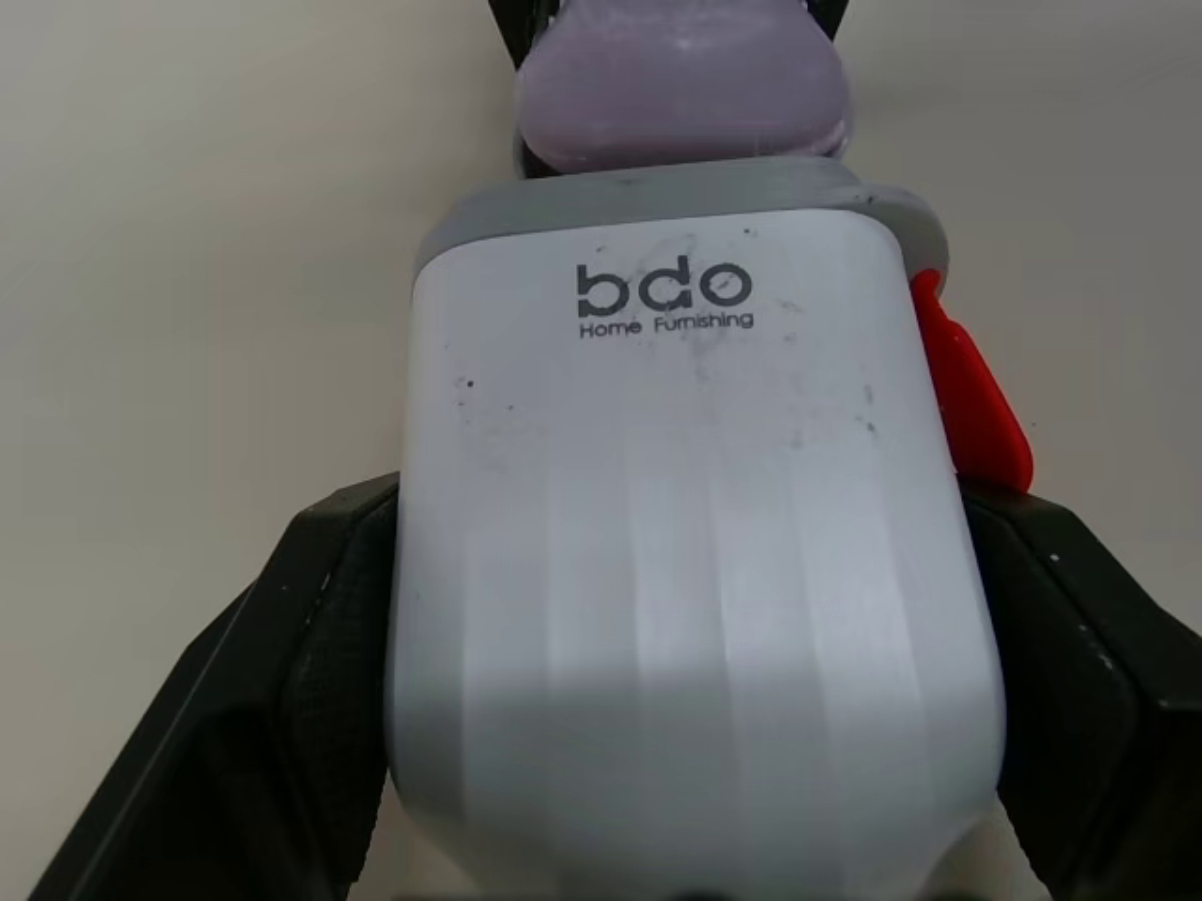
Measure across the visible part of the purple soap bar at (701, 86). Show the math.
Real size ≈ 4.5 cm
Edge pixels: (519, 86), (846, 86)
Size in the image = 846 − 519 = 327 px
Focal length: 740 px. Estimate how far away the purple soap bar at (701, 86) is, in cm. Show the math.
Depth = focal length × real size / size in the image = 740 × 4.5 / 327 = 10.2 cm
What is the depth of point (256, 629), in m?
0.062
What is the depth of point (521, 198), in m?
0.089
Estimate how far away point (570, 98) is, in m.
0.099
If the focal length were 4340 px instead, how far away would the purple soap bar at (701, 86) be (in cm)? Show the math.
Depth = focal length × real size / size in the image = 4340 × 4.5 / 327 = 59.7 cm
